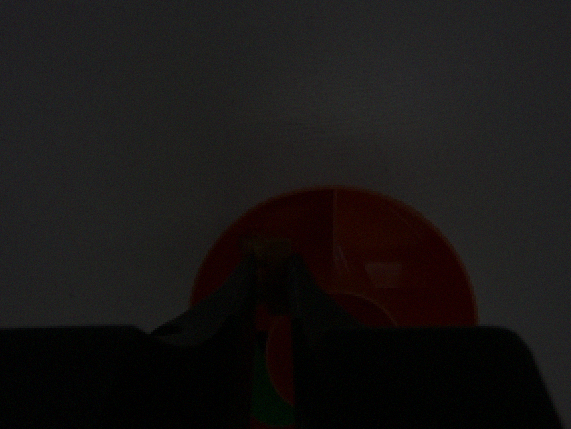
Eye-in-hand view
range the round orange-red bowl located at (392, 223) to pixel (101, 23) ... 10.0 inches.
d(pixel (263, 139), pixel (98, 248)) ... 6.2 inches.
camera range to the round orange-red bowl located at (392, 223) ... 9.2 inches.
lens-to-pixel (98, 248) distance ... 11.0 inches.
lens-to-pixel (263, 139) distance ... 10.3 inches.
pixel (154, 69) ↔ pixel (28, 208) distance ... 5.8 inches.
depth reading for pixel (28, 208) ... 10.9 inches.
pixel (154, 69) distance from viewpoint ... 10.1 inches.
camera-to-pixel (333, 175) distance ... 10.3 inches.
